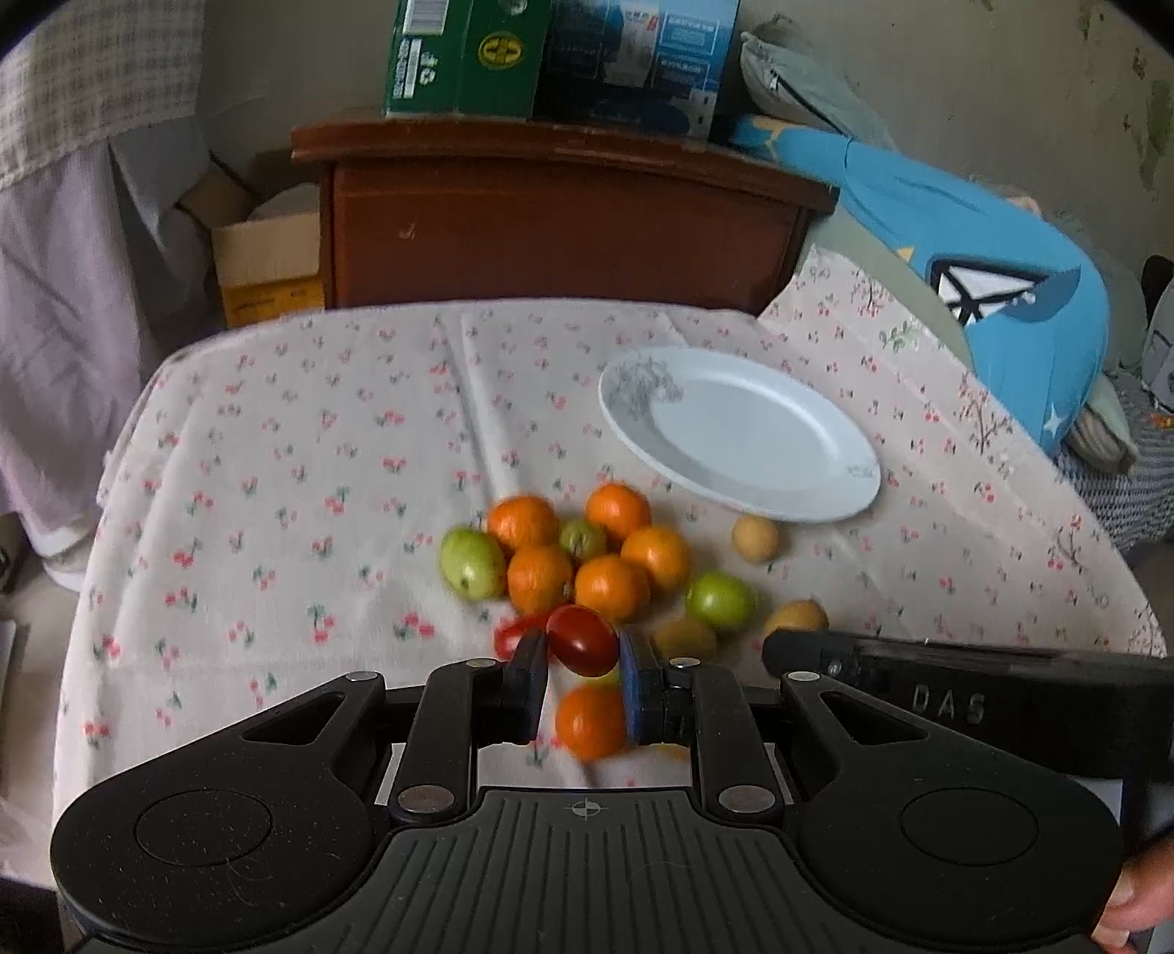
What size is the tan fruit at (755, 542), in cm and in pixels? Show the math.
Real span ≈ 2.4 cm
Edges: (752, 562), (761, 517)
Apparent span = √((761 − 752)² + (562 − 517)²) = 46 px
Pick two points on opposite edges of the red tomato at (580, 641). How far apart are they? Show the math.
Real span ≈ 1.6 cm
Edges: (561, 661), (603, 619)
Apparent span = √((603 − 561)² + (661 − 619)²) = 59 px
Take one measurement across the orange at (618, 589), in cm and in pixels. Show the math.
Real span ≈ 3.2 cm
Edges: (579, 570), (645, 603)
Apparent span = √((645 − 579)² + (603 − 570)²) = 74 px
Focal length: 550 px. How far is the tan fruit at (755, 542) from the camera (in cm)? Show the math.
Distance from the camera = focal length × real span / apparent span = 550 × 2.4 / 46 = 28.7 cm
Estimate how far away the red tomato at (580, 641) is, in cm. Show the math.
Distance from the camera = focal length × real span / apparent span = 550 × 1.6 / 59 = 14.9 cm
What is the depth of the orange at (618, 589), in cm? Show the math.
Distance from the camera = focal length × real span / apparent span = 550 × 3.2 / 74 = 23.8 cm
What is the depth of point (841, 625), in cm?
26.1
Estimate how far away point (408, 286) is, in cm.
42.7
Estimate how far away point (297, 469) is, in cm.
28.1
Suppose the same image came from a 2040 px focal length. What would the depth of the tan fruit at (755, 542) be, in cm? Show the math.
Distance from the camera = focal length × real span / apparent span = 2040 × 2.4 / 46 = 106.4 cm
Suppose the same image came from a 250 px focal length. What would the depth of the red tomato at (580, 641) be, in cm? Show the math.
Distance from the camera = focal length × real span / apparent span = 250 × 1.6 / 59 = 6.8 cm
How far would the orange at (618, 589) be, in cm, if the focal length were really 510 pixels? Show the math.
Distance from the camera = focal length × real span / apparent span = 510 × 3.2 / 74 = 22.1 cm
